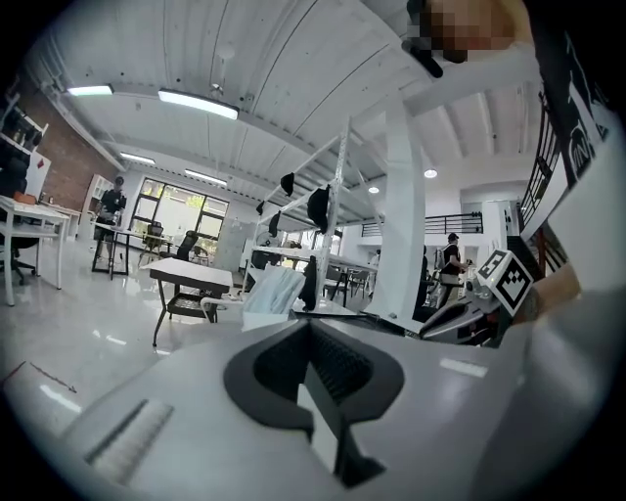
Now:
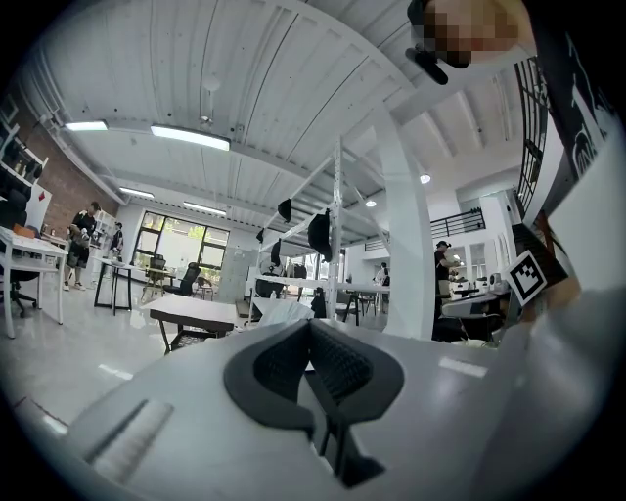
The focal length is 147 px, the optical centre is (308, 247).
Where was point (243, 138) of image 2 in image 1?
[251, 108]
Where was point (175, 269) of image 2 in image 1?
[172, 237]
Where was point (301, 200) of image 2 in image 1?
[305, 175]
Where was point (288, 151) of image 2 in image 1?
[296, 125]
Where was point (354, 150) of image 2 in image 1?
[362, 133]
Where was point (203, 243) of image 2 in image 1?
[202, 212]
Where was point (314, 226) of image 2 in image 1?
[313, 201]
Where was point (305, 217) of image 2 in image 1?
[306, 192]
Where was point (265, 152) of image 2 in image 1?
[273, 124]
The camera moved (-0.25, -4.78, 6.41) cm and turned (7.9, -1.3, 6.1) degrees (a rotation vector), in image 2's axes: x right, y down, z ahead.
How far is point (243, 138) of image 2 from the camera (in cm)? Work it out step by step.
In image 1: (251, 108)
Lens distortion: too large to triangulate
Depth by eye ≈ 186.2 cm
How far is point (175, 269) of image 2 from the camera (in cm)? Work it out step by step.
In image 1: (172, 237)
Lens distortion: too large to triangulate
Depth by eye ≈ 363.6 cm
